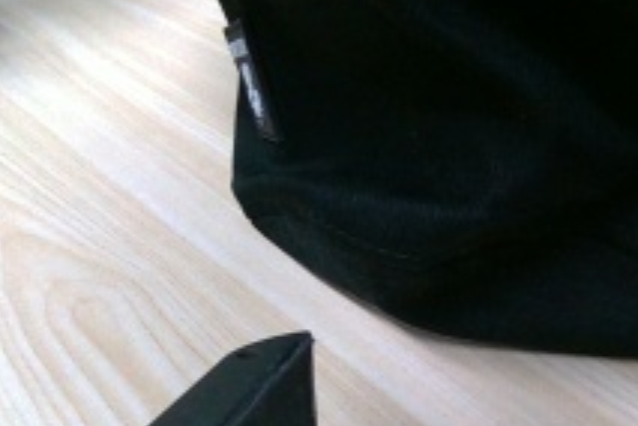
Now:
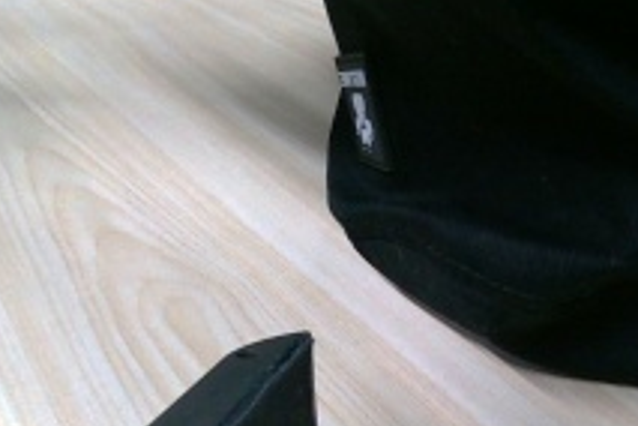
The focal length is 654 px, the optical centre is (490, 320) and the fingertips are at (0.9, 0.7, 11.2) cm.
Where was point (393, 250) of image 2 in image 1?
[285, 224]
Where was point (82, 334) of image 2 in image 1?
out of view
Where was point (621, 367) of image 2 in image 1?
[524, 332]
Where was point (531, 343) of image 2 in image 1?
[430, 311]
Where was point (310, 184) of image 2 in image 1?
[224, 173]
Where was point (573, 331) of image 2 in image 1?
[465, 295]
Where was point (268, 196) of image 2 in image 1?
[182, 188]
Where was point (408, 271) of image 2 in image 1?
[300, 245]
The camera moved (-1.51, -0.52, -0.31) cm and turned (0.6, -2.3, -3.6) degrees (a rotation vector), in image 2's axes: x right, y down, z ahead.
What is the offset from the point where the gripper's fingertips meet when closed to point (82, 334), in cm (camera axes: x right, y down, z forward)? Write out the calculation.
In image 1: out of view, so can't triangulate
Depth by eye ≈ 19.2 cm
Right of the camera = (x − centre x) × depth ÷ focal length = (82 − 490) × 19.2 ÷ 654 = -12.0 cm
Down from the camera = (y − centre y) × depth ÷ focal length = (334 − 320) × 19.2 ÷ 654 = 0.4 cm
Offset = (right, down, depth) − fingertips = (-12.0, 0.4, 19.2) − (0.9, 0.7, 11.2) = (-12.9, -0.3, 8.0) cm
Between the fingers? no
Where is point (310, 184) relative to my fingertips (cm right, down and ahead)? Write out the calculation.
In image 1: (224, 173)
Lens distortion: small
Without the rotation = (224, 173) rotated by (-0.6, 2.3, 3.6) degrees = (264, 167)
Disparity in x = 264 − 310 = -46 px
Pixels from centre = 264 − 490 = -226 px
Depth = (focal length × move right − pixels from centre × move ahead) ÷ disparity = (654 × (-1.51) − (-226) × (-0.31)) ÷ (-46) = (-987.54 − 70.06) ÷ (-46) = -1057.6 ÷ (-46) = 23.0 cm
Right of the camera = (x − centre x) × depth ÷ focal length = (310 − 490) × 23.0 ÷ 654 = -6.3 cm
Down from the camera = (y − centre y) × depth ÷ focal length = (184 − 320) × 23.0 ÷ 654 = -4.8 cm
Offset = (right, down, depth) − fingertips = (-6.3, -4.8, 23.0) − (0.9, 0.7, 11.2) = (-7.2, -5.5, 11.8) cm
Between the fingers? no
